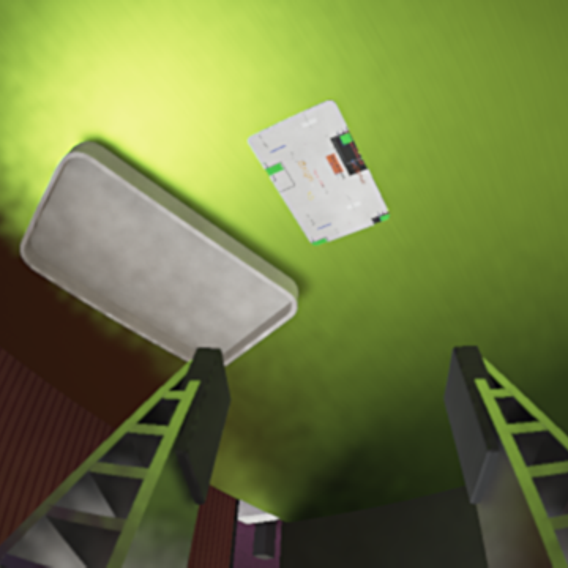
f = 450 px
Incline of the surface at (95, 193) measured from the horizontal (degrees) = 0 degrees
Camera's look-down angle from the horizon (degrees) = 47 degrees
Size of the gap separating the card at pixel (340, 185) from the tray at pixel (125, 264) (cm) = 3.3 centimeters
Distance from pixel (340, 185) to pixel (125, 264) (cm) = 16.3 centimeters
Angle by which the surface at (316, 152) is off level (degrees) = 0 degrees
